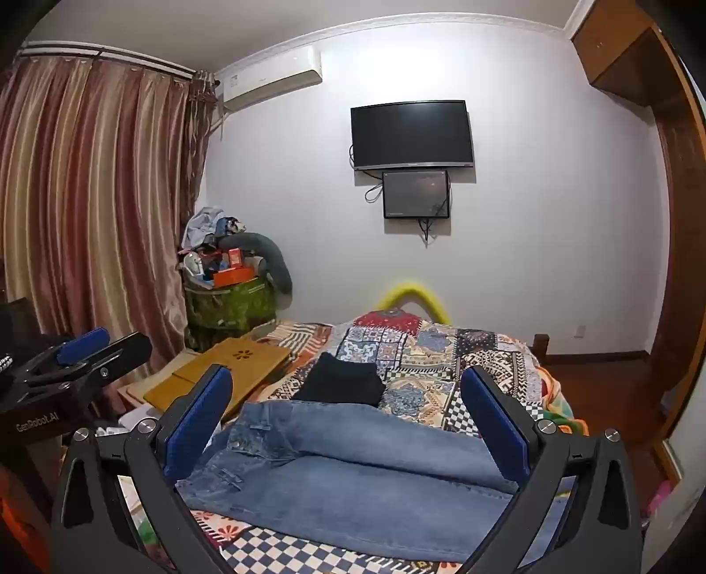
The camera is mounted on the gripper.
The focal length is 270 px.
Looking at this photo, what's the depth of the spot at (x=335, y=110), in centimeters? 157.8 centimeters from the camera.
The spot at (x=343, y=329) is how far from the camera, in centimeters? The camera is 104.1 centimeters from the spot at (x=343, y=329).
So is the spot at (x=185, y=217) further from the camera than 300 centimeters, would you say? No
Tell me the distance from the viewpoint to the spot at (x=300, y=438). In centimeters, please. Estimated at 46.2 centimeters.
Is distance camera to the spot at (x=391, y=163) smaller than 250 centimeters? Yes
